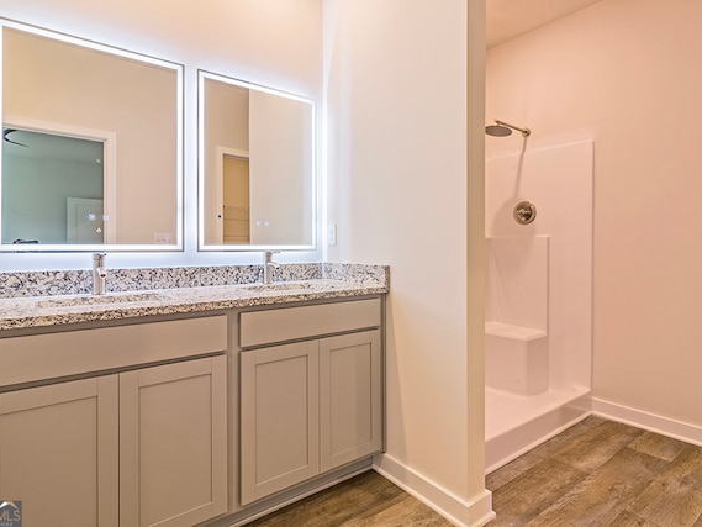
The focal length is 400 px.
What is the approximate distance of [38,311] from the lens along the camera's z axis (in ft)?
3.86

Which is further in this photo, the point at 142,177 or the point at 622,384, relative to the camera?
the point at 622,384

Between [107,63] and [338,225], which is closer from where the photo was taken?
[107,63]

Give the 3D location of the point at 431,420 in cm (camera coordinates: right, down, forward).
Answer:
(35, 68, 175)

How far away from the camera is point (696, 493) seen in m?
1.80

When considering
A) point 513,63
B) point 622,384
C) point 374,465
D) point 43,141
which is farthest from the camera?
point 513,63

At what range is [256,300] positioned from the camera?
1537 mm

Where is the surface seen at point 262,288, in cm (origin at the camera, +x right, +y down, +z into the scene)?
(-45, 12, 196)

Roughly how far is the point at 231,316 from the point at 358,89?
4.60 ft

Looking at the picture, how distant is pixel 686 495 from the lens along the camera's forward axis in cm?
178

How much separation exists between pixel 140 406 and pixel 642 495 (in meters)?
2.10

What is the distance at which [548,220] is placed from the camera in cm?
287

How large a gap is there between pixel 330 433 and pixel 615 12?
10.00 feet

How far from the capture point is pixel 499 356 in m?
2.81

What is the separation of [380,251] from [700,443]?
6.83 ft

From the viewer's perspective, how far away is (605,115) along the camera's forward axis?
261 centimetres

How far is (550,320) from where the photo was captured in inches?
112

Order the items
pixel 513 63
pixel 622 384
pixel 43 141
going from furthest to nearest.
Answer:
pixel 513 63
pixel 622 384
pixel 43 141

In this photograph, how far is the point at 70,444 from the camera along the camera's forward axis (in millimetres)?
1176

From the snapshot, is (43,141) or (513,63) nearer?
(43,141)

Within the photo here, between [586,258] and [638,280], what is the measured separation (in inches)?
12.2

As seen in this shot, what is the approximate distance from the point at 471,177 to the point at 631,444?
184 centimetres

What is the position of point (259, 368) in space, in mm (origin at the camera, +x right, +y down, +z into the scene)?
(-364, 417, 1563)
